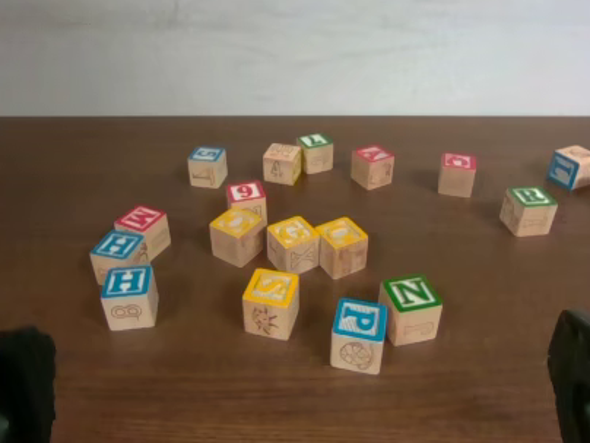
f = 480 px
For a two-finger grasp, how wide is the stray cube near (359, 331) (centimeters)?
roughly 2.9 centimeters
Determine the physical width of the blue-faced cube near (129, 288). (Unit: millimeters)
roughly 34 millimeters
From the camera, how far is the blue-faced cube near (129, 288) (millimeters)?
roughly 306 millimeters
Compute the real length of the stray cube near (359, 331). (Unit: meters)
roughly 0.041 meters
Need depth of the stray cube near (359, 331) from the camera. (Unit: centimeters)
roughly 27.7 centimeters
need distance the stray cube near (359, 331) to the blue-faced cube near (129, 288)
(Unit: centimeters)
roughly 14.9 centimeters
